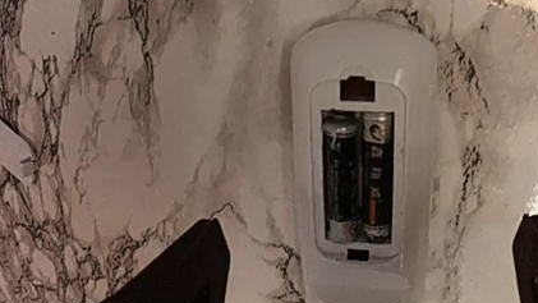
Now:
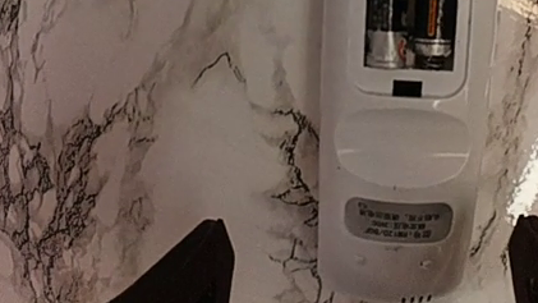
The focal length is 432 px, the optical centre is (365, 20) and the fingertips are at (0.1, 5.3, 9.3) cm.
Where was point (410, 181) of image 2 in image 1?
out of view
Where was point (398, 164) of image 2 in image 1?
[354, 298]
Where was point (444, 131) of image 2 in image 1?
[386, 280]
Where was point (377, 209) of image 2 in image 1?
out of view
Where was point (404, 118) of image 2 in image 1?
[357, 272]
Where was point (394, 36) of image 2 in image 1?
[345, 224]
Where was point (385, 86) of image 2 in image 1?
[341, 253]
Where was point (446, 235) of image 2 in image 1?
out of view
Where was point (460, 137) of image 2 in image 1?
[399, 284]
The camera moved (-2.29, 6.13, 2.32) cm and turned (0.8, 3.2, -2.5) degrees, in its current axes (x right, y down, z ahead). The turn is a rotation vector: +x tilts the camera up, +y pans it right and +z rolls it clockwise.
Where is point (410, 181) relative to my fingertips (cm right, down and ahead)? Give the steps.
Match in image 1: out of view, so can't triangulate
Depth ~ 10.2 cm
Right of the camera ~ 1.1 cm
Down from the camera ~ 4.0 cm
Offset = (right, down, depth) - fingertips = (1.1, 4.0, 10.2) - (0.1, 5.3, 9.3) = (1.0, -1.3, 0.9) cm
Between the fingers? maybe
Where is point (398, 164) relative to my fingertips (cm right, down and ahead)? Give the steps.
Match in image 1: (354, 298)
Lens distortion: too large to triangulate
Depth ~ 10.2 cm
Right of the camera = (x - centre x) * depth / focal length = (398 - 365) * 10.2 / 432 = 0.8 cm
Down from the camera = (y - centre y) * depth / focal length = (164 - 20) * 10.2 / 432 = 3.4 cm
Offset = (right, down, depth) - fingertips = (0.8, 3.4, 10.2) - (0.1, 5.3, 9.3) = (0.7, -1.9, 0.9) cm
Between the fingers? no
